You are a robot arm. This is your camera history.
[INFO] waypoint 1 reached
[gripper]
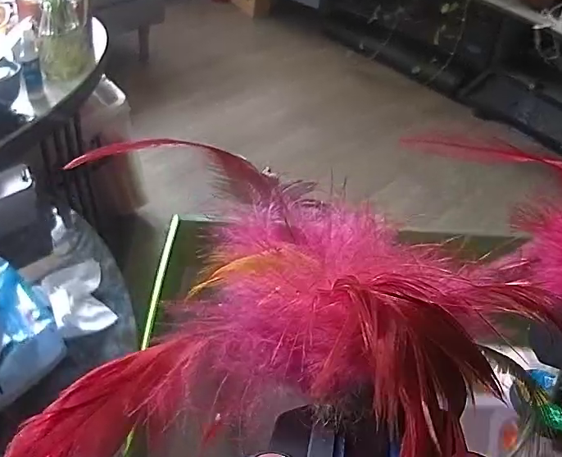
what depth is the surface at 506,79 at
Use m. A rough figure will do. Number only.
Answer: 1.4
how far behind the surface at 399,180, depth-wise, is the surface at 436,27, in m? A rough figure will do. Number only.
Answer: 0.2
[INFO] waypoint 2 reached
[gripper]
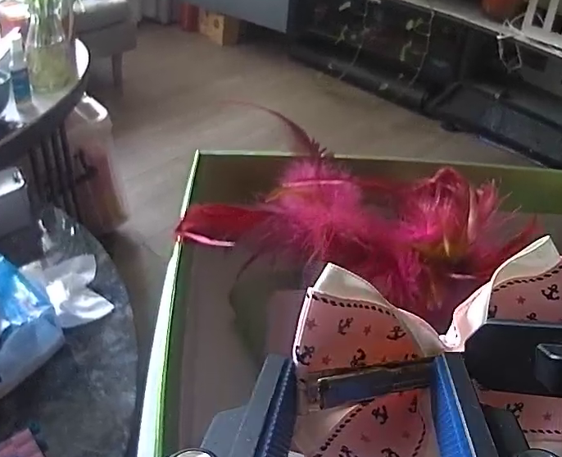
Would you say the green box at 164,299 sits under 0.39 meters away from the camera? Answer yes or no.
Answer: Yes
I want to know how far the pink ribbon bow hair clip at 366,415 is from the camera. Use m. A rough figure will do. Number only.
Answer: 0.1
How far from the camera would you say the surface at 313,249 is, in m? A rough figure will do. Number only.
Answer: 0.2
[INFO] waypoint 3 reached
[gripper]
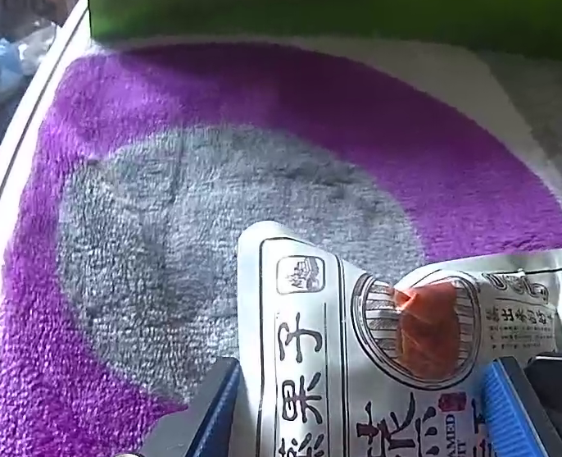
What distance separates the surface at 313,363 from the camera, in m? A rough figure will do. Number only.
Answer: 0.1
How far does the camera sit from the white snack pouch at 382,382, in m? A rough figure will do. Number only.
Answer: 0.1
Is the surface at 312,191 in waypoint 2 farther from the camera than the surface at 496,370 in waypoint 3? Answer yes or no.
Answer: Yes
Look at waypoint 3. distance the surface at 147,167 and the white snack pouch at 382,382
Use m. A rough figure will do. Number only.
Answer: 0.1
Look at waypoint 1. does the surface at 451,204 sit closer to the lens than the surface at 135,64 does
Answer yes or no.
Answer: Yes
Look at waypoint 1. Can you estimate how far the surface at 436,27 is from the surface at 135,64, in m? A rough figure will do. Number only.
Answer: 1.1
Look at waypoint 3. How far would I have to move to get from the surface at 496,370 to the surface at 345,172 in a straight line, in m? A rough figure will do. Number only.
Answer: 0.1
